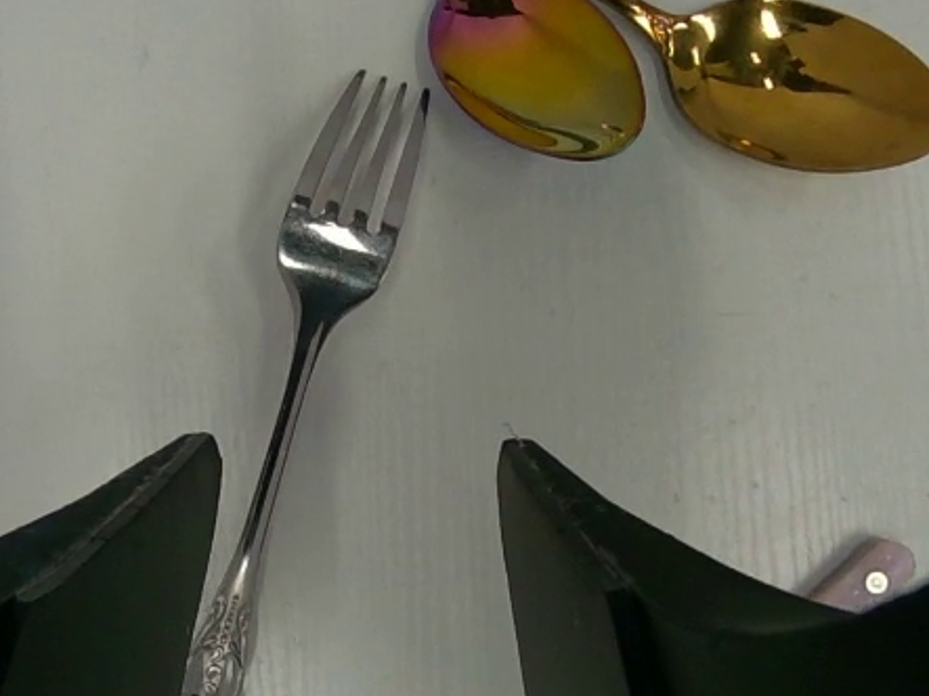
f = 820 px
From the camera's view, which side of the silver fork at pixel (x=334, y=248) faces away from the gold spoon at pixel (x=814, y=80), left or right, so a sideways reach there won't hit the gold spoon at pixel (x=814, y=80)?
left
Relative to the gold spoon at pixel (x=814, y=80), is the camera's pointing error a rightward one?
no
